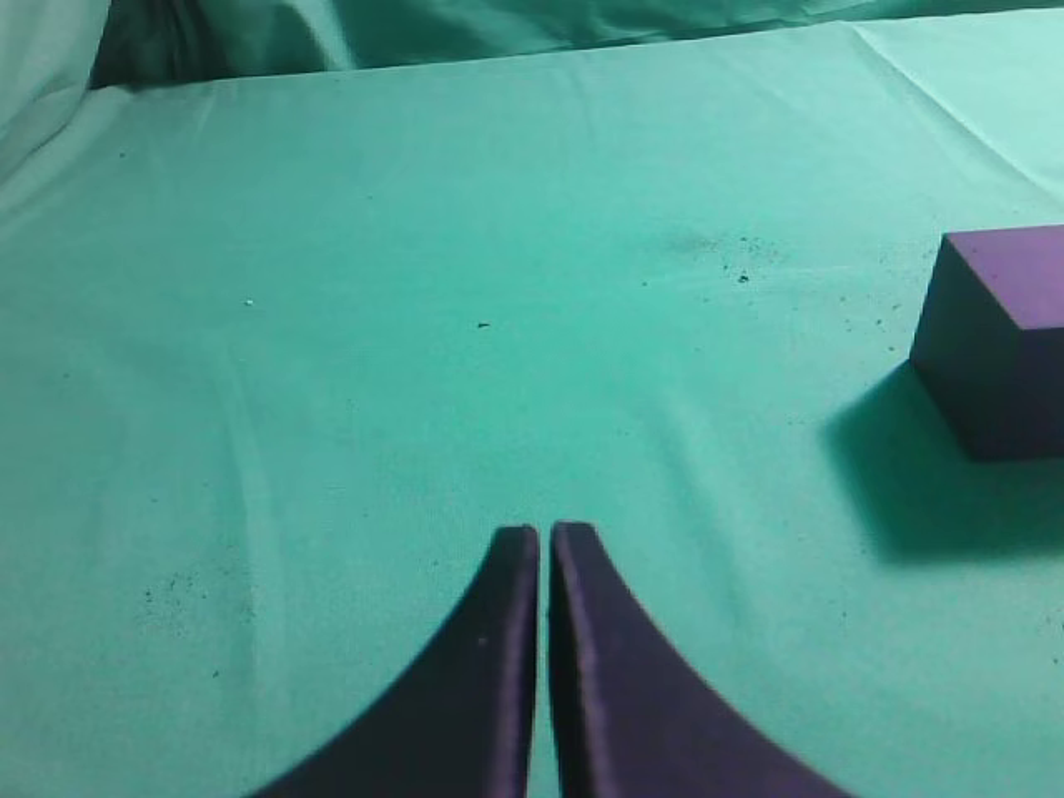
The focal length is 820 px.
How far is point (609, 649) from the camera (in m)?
0.083
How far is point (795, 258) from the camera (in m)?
0.413
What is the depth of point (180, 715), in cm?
24.9
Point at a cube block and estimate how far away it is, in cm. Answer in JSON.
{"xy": [1001, 336], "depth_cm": 27.5}
